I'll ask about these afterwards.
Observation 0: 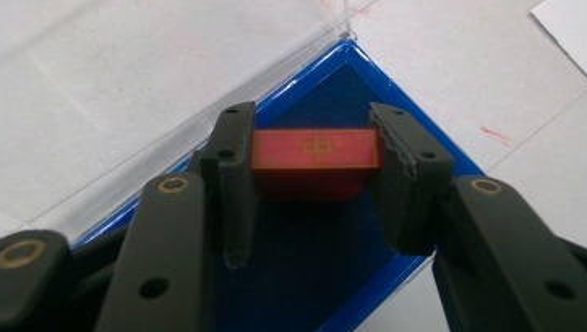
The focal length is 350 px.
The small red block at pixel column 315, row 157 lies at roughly 9.8 centimeters from the camera.
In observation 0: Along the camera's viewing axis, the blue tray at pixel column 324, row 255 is 12.3 centimeters out.
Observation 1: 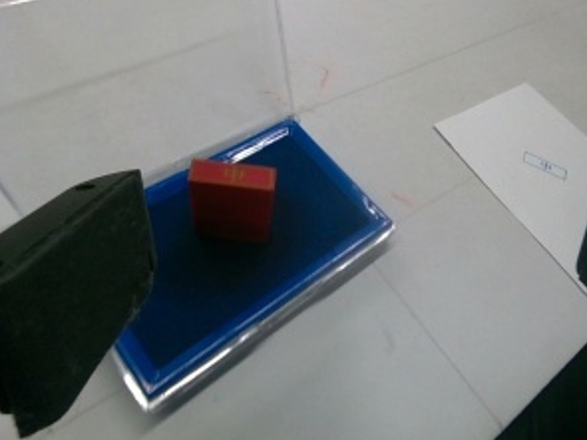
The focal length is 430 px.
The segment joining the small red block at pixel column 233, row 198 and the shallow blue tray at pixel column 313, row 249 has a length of 5.0 centimeters.
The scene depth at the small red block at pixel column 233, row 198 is 17.3 centimeters.
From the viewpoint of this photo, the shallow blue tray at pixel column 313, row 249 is 20.3 centimeters away.
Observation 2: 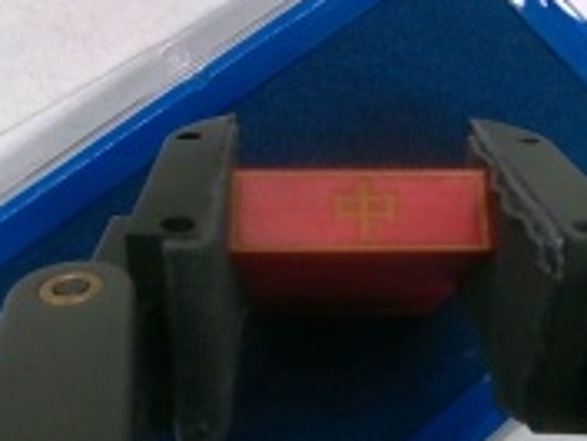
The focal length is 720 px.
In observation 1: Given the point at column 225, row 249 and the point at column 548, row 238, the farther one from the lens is the point at column 548, row 238.
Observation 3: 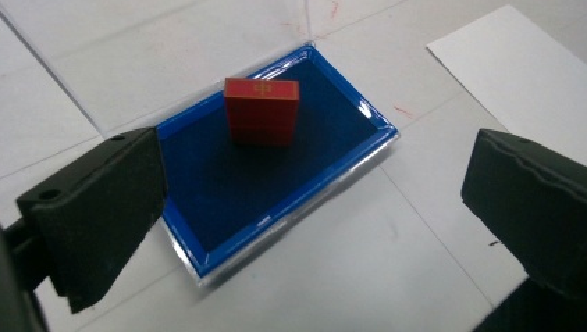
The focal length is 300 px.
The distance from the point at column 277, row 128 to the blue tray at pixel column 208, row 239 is 6.3 centimeters.
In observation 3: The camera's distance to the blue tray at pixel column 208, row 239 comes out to 14.4 centimeters.
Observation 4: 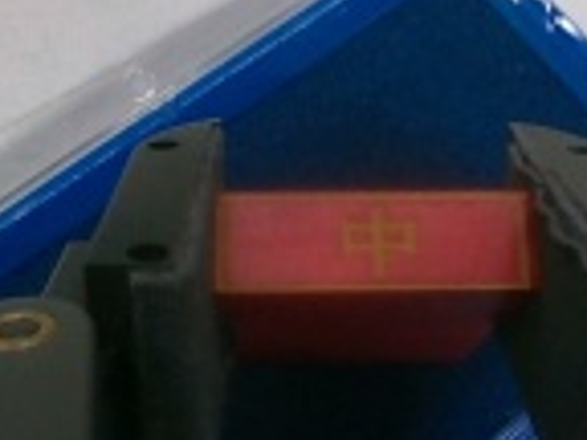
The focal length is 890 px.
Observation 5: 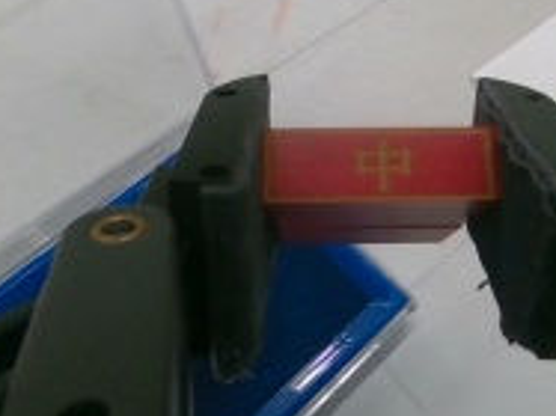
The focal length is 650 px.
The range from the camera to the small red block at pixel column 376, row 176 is 9.8 centimeters.
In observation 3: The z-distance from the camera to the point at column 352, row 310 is 15.1 centimeters.
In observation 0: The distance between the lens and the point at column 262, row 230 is 12.5 centimeters.
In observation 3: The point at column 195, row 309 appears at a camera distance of 14.5 centimeters.
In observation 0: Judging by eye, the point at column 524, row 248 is 6.1 centimeters from the camera.
